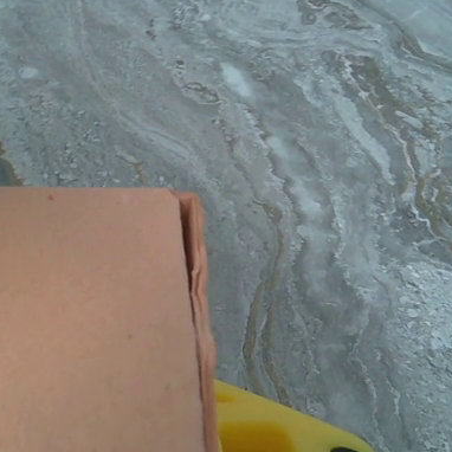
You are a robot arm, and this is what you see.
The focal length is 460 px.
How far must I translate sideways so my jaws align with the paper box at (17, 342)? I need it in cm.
Best guess: 1.9 cm to the left.
